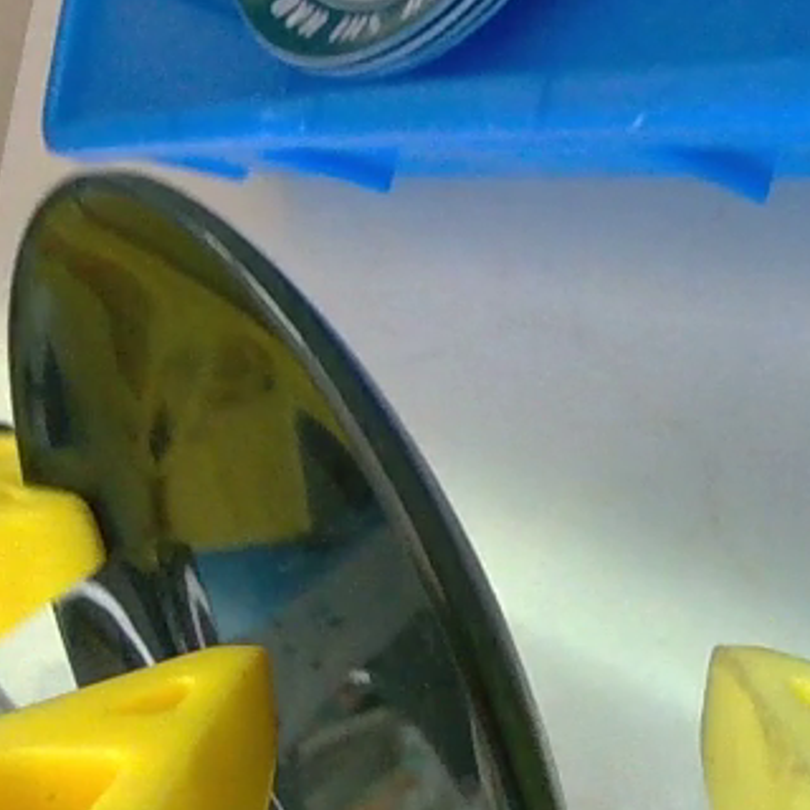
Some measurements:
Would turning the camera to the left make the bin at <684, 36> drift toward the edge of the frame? Yes.
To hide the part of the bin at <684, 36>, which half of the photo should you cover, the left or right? Right.
